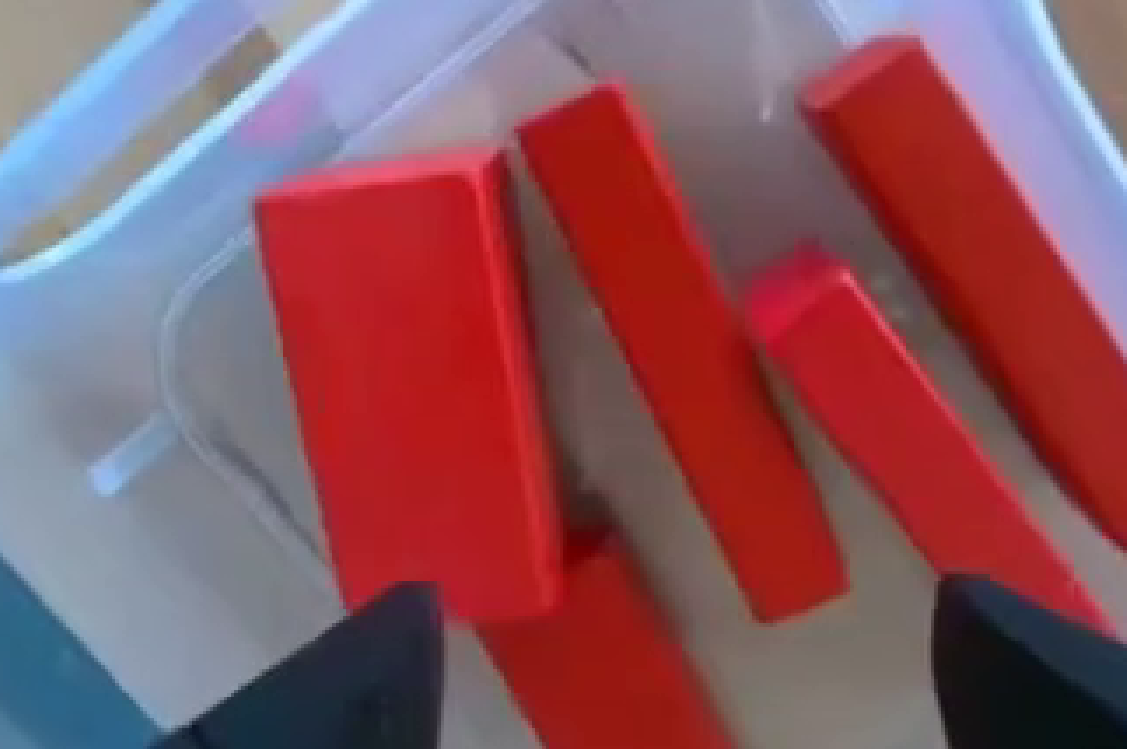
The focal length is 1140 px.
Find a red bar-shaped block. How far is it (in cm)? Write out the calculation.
Location: (887, 110)
Edge pixels: (958, 332), (1062, 261)
Size in the image = √((1062 − 958)² + (332 − 261)²) = 126 px
Real size ≈ 1.6 cm
Distance from the camera = focal length × real size / size in the image = 1140 × 1.6 / 126 = 14.5 cm
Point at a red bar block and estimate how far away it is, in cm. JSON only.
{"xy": [596, 670], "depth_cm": 18.1}
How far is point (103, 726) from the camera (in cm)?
20.5
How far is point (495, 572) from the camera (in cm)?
15.4
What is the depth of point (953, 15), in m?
0.160
